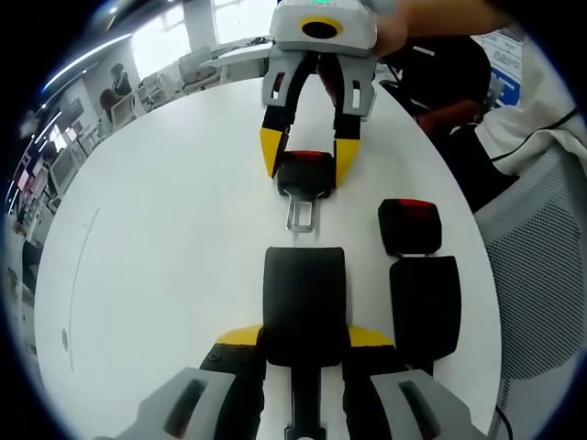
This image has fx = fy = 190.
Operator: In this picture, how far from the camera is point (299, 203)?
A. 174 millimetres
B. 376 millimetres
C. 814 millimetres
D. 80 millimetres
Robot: A.
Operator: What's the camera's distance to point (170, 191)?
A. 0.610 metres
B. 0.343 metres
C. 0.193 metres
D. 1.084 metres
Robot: C.
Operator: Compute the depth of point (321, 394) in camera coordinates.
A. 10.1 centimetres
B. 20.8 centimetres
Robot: A.
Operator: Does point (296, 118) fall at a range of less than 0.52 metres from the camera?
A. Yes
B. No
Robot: A.
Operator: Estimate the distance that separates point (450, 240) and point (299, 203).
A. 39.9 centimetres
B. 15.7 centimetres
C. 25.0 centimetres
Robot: B.
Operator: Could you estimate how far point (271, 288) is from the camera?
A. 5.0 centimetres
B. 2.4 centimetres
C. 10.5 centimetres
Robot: C.
